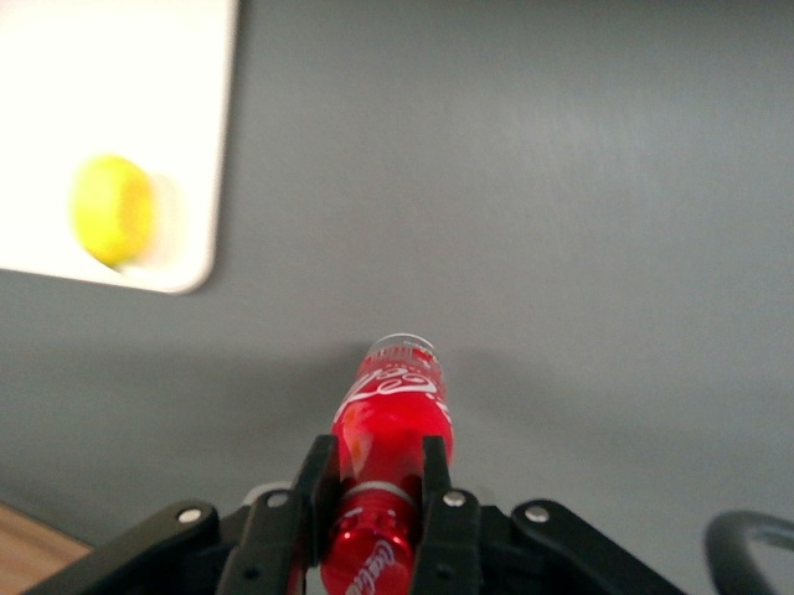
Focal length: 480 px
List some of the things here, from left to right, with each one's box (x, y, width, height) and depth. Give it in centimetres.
1. white tray: [0, 0, 237, 293]; 37.7 cm
2. yellow lemon: [71, 155, 83, 112]; 33.0 cm

